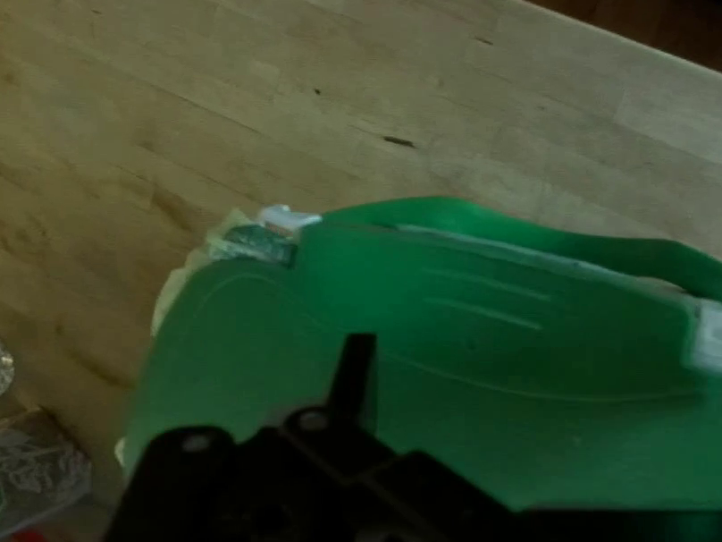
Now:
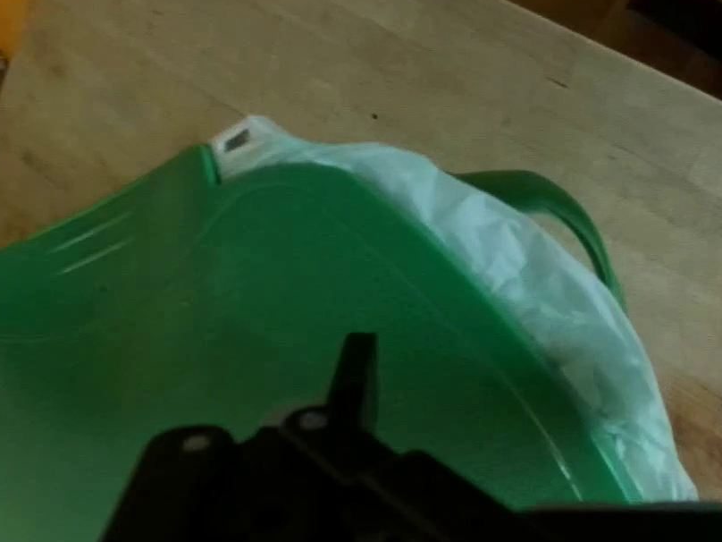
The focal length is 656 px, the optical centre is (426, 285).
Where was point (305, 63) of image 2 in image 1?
[244, 46]
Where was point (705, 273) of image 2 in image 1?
[637, 207]
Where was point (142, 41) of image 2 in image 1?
[86, 41]
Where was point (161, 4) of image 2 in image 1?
[98, 2]
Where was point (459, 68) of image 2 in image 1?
[390, 36]
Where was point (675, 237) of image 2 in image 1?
[607, 177]
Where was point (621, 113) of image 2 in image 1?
[545, 64]
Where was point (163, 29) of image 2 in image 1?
[105, 27]
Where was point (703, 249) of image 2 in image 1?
[634, 185]
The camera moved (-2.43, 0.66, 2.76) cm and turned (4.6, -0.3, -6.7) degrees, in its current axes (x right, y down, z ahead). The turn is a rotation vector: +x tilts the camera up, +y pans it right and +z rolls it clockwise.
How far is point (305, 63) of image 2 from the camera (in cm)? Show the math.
Same point in image 1: (244, 46)
Lens distortion: small
Without the rotation = (244, 46) rotated by (-4.6, 0.3, 6.7) degrees = (278, 86)
Shift in x = 278 - 305 = -27 px
Pixels from centre = 278 - 426 = -148 px
Depth = (focal length · move right - pixels from centre · move ahead) / shift = (656 · (-2.43) - (-148) · 2.76) / (-27) = (-1594.08 - (-408.48)) / (-27) = -1185.6 / (-27) = 43.9 cm
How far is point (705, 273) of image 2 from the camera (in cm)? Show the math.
Same point in image 1: (637, 207)
Lens distortion: small
Without the rotation = (637, 207) rotated by (-4.6, 0.3, 6.7) degrees = (644, 285)
Shift in x = 644 - 705 = -61 px
Pixels from centre = 644 - 426 = 218 px
Depth = (focal length · move right - pixels from centre · move ahead) / shift = (656 · (-2.43) - 218 · 2.76) / (-61) = (-1594.08 - 601.68) / (-61) = -2195.76 / (-61) = 36.0 cm
